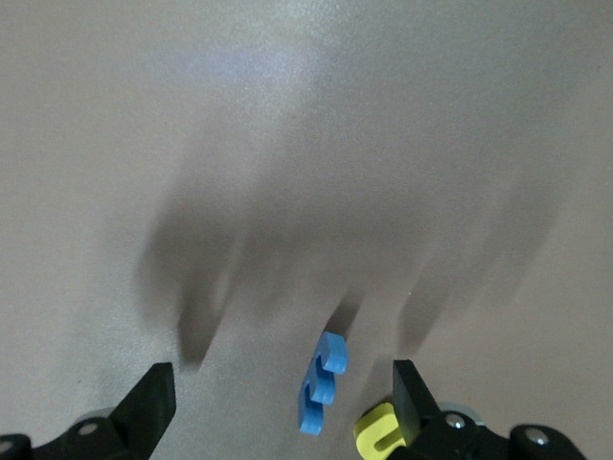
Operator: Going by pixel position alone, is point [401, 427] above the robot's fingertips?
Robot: no
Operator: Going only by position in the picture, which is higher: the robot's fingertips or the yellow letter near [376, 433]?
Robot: the robot's fingertips
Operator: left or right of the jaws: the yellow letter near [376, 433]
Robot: right
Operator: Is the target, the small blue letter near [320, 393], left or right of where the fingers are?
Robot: right
